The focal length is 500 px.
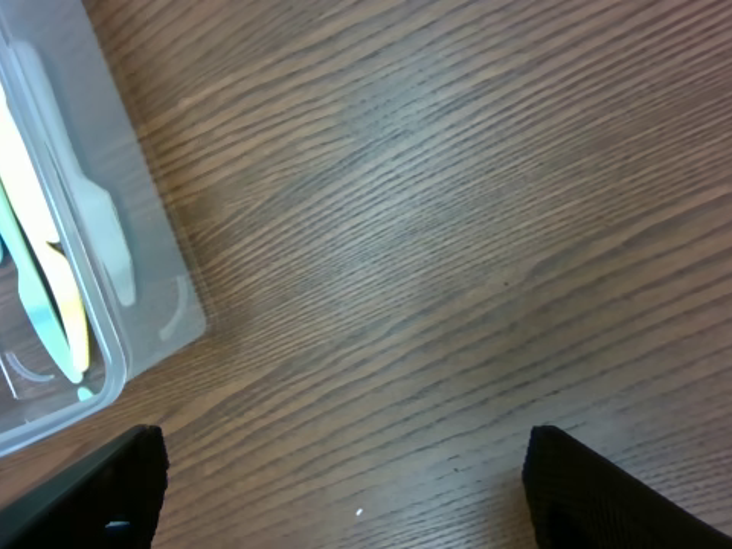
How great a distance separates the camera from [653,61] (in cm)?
23.7

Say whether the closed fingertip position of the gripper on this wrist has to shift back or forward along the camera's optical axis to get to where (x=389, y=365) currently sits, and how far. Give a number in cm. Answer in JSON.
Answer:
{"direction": "forward", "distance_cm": 18.1}

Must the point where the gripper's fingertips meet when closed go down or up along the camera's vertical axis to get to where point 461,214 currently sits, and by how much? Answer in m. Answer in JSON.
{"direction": "up", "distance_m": 0.066}

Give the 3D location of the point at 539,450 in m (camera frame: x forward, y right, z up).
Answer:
(0.092, 0.032, -0.032)

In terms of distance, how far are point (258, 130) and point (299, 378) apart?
0.144 m

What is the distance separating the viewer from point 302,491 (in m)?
0.293

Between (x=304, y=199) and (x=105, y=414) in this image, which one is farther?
(x=105, y=414)

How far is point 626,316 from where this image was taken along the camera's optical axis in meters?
0.251

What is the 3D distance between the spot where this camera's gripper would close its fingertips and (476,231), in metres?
0.185

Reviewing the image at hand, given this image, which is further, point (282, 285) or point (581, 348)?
point (282, 285)

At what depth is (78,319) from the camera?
297mm

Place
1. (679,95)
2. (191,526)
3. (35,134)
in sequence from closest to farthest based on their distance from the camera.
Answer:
(679,95)
(35,134)
(191,526)

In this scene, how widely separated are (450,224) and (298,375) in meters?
0.121

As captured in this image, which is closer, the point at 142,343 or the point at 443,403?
the point at 443,403

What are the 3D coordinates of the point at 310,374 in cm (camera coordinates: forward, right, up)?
(28.5, -3.2, -5.8)

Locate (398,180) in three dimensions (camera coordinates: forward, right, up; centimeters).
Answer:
(26.4, 1.7, 5.0)

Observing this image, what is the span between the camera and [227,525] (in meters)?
0.305

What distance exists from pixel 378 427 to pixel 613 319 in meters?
0.135

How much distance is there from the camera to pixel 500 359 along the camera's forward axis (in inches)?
10.39

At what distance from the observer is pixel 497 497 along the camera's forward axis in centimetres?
27.1

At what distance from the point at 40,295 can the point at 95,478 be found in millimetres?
291

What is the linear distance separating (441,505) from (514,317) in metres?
0.113

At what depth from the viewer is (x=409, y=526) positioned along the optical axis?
28.3cm

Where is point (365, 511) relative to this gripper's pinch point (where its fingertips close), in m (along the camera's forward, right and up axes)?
(0.192, 0.005, -0.103)

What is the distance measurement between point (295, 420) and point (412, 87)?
0.197 meters

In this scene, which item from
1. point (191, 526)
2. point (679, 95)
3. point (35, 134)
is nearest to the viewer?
point (679, 95)

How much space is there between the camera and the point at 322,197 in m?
0.273
